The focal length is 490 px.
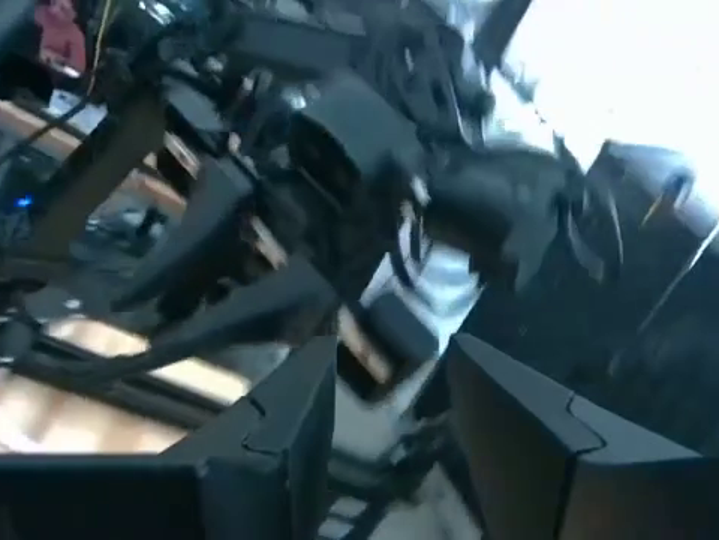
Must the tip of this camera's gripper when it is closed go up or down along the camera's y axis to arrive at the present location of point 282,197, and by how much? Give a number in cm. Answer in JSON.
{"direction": "up", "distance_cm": 5.5}

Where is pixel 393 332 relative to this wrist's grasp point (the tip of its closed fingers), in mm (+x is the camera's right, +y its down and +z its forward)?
(7, 8, 112)

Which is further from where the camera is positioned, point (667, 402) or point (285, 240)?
point (667, 402)

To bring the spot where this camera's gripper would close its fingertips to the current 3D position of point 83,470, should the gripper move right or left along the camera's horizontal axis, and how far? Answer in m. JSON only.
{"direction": "left", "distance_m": 0.028}

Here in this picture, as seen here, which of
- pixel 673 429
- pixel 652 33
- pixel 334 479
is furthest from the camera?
pixel 652 33

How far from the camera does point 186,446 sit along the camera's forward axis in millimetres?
60

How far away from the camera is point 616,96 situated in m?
2.841

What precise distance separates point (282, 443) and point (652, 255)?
2.505 meters

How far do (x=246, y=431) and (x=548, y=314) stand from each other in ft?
8.841

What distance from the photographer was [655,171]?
9.771ft

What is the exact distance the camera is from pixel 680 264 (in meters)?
2.051

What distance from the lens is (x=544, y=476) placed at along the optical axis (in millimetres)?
66

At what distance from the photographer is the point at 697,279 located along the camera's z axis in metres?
1.964

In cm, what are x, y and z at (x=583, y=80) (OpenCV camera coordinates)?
(130.5, -110.6, 284.2)

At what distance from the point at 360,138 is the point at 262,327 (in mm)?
94

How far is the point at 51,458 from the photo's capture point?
3.5 cm

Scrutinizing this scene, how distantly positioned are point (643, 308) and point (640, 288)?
0.101 metres

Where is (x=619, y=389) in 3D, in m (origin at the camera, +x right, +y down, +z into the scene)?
(1.079, 0.495, 2.016)

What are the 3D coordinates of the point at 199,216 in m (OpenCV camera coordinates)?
(-0.074, -0.025, 0.223)

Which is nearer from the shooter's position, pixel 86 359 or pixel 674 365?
pixel 86 359

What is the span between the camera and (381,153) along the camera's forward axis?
0.678 feet

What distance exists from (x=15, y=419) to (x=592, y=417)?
0.588m

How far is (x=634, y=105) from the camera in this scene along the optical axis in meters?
2.842

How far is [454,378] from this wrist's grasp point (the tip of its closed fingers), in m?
0.014

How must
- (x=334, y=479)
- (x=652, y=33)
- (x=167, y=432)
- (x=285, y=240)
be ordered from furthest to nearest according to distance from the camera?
(x=652, y=33), (x=334, y=479), (x=167, y=432), (x=285, y=240)

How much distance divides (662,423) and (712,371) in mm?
258

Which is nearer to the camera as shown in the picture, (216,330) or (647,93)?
(216,330)
